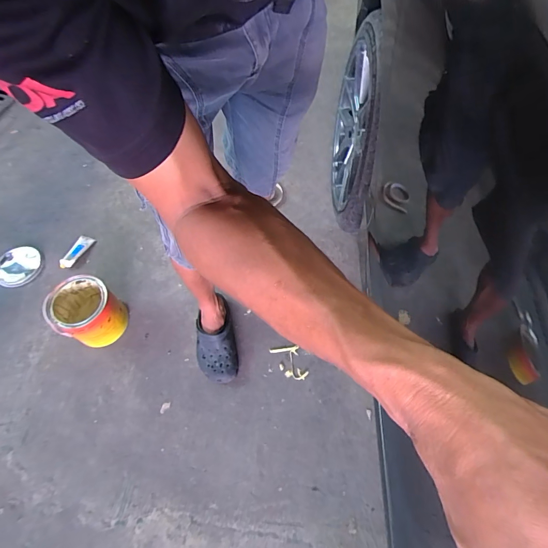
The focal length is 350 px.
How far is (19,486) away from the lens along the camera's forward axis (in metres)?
0.875

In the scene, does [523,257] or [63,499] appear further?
[63,499]

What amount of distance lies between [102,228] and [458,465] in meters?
1.370

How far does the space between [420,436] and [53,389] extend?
110.0cm

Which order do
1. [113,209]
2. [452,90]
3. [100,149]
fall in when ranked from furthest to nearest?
[113,209], [452,90], [100,149]

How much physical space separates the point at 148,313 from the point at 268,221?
91.1 cm

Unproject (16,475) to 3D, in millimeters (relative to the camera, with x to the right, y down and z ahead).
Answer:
(-649, 510, 884)

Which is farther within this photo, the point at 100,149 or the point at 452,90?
the point at 452,90

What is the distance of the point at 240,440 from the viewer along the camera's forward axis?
918 millimetres

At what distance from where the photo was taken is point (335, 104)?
4.814 feet

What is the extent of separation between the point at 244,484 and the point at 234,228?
2.715 feet

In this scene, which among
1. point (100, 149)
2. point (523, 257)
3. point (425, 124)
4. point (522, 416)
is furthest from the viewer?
point (425, 124)

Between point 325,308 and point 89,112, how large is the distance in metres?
0.186

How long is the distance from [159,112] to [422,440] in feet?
0.798

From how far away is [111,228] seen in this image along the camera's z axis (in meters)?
1.275

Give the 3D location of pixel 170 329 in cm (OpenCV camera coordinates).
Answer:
(-31.0, 16.7, 105.3)

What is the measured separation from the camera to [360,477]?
2.892 ft

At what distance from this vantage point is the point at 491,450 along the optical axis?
0.148 meters

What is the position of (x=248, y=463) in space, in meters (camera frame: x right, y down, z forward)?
(-0.064, 0.483, 0.891)

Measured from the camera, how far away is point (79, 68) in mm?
197

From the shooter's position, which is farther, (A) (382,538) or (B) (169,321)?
(B) (169,321)

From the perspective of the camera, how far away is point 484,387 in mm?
164

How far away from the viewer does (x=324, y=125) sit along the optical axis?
1459 mm
